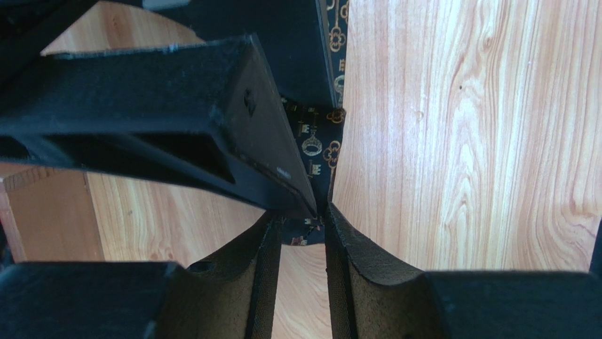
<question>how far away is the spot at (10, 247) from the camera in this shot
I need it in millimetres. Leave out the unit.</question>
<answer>148</answer>
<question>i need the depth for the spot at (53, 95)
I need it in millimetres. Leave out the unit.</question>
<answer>62</answer>
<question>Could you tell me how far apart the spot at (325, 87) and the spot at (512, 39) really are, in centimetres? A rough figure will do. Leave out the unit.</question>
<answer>10</answer>
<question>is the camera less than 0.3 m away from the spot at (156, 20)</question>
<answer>Yes</answer>
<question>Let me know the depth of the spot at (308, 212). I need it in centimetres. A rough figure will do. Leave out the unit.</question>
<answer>12</answer>
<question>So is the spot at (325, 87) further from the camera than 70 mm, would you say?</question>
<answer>Yes</answer>
